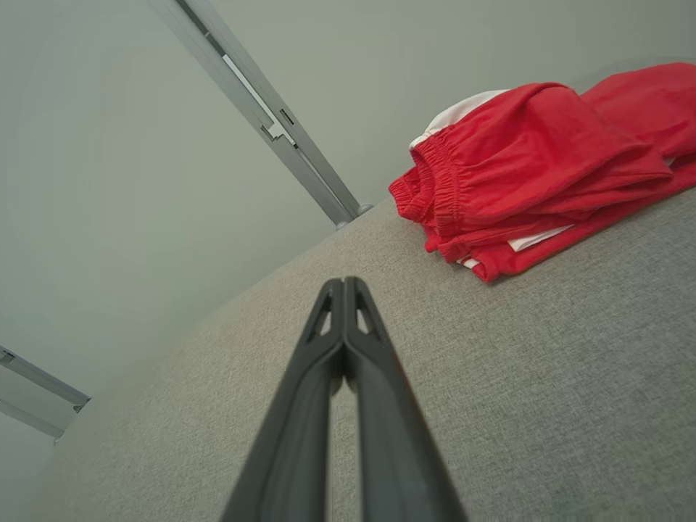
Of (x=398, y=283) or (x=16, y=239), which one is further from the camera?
(x=16, y=239)

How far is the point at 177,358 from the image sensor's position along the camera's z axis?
18.48 inches

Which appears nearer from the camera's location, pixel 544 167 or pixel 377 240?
pixel 544 167

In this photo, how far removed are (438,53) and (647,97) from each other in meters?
0.438

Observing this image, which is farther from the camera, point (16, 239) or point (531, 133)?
point (16, 239)

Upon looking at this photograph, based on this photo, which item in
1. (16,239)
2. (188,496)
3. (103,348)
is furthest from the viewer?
(103,348)

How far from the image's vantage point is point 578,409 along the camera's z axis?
17.4 centimetres

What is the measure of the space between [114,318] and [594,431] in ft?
3.135

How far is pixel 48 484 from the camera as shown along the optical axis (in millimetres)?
446

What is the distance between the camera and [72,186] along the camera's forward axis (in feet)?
2.189

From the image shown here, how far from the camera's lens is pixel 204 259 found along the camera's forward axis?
30.78 inches

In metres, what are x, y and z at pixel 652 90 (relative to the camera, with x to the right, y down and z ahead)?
(0.222, -0.124, 0.260)

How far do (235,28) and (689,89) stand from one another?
59.2 centimetres

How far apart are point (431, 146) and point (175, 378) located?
1.292 feet

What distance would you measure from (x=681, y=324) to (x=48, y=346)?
1162 millimetres

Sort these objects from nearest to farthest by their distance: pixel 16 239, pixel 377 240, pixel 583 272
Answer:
pixel 583 272
pixel 377 240
pixel 16 239

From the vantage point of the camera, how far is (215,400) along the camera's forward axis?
0.343 m

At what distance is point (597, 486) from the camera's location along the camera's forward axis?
15.0 centimetres

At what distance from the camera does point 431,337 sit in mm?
250

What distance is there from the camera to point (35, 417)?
0.844 meters

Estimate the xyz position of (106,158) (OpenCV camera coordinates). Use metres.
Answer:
(-0.457, -0.195, 0.648)

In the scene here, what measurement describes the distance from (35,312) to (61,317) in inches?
2.34

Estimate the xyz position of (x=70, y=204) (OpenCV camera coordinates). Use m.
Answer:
(-0.558, -0.115, 0.683)
